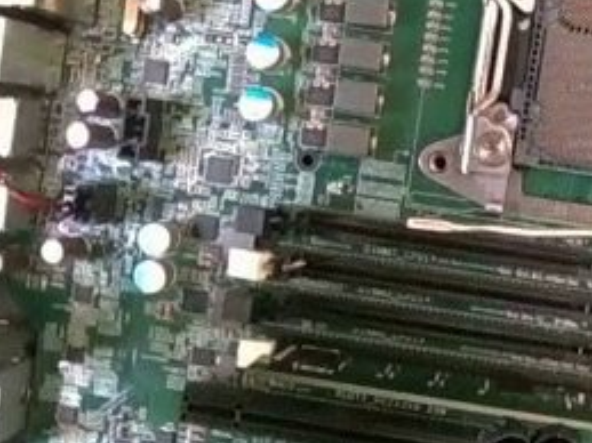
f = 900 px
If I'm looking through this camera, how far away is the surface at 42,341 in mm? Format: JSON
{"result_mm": 244}

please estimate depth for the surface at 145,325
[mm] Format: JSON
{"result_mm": 237}

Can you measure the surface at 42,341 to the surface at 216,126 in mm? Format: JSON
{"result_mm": 71}

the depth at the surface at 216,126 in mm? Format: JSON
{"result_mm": 229}

